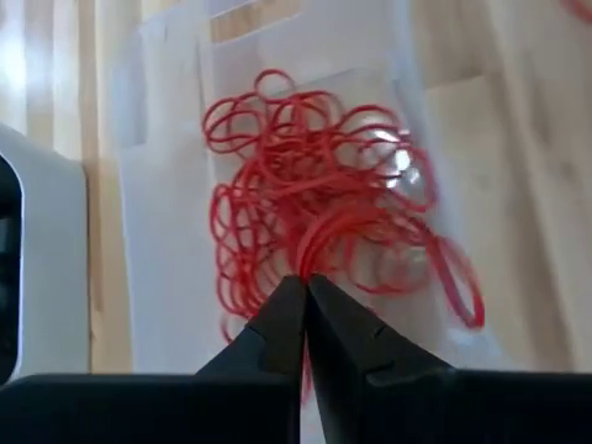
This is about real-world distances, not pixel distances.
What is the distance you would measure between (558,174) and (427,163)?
6.0 centimetres

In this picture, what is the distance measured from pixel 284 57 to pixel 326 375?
0.220 metres

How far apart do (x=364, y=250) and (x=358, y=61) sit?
0.113 m

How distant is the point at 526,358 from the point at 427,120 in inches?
5.05

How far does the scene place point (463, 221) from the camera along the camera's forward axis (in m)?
0.209

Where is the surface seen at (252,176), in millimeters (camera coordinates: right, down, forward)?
(-24, -25, 218)

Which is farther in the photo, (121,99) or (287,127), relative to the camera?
(121,99)

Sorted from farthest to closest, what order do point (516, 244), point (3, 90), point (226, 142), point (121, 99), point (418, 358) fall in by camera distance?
point (3, 90), point (121, 99), point (226, 142), point (516, 244), point (418, 358)

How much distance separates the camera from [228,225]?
0.782 ft

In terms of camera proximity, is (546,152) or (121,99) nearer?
(546,152)

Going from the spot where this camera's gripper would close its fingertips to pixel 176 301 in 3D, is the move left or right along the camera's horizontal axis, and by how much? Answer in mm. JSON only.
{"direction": "left", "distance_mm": 79}

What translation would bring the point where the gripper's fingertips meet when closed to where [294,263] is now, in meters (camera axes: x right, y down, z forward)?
(-0.004, 0.002, 0.106)

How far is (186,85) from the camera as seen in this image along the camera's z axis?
27.3 cm

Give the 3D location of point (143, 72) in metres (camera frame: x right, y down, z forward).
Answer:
(-0.112, -0.110, 0.286)

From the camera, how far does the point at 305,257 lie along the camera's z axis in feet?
0.687

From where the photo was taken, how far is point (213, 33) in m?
0.273

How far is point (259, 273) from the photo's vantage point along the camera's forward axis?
22.4 centimetres

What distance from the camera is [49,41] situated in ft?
1.052

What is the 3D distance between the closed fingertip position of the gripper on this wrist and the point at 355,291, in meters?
0.111

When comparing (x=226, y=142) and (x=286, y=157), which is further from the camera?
(x=226, y=142)

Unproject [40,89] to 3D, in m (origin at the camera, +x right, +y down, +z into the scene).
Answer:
(-0.212, -0.110, 0.315)

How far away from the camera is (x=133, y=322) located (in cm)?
25.6

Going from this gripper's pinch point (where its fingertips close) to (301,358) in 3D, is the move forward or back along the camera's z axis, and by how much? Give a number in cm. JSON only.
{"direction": "back", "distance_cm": 4.6}

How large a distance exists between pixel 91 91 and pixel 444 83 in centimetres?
25.1

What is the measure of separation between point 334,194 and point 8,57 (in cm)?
32.9

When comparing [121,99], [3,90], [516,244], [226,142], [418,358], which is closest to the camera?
[418,358]

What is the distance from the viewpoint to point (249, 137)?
246mm
